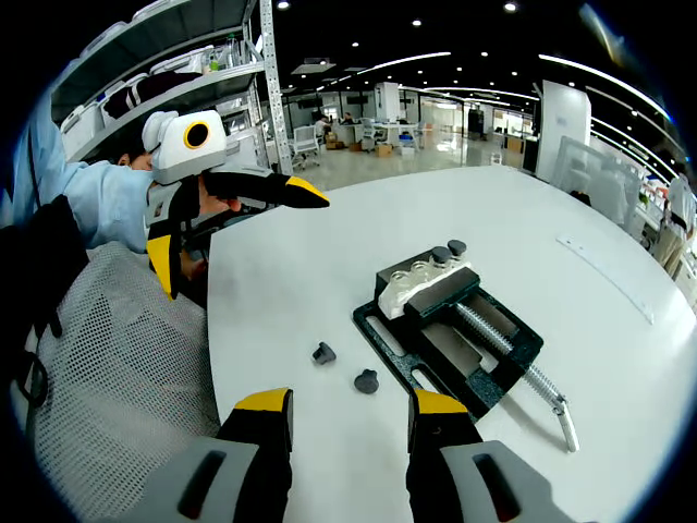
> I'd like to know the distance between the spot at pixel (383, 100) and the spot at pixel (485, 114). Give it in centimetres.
282.7 centimetres
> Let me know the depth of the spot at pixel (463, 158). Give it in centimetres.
358.5 centimetres
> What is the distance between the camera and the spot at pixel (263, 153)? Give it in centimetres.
128.0 centimetres
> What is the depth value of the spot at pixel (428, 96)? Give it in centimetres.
424.2 centimetres
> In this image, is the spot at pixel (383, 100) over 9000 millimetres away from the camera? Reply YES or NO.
NO
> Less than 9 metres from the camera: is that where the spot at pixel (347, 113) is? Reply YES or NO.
YES
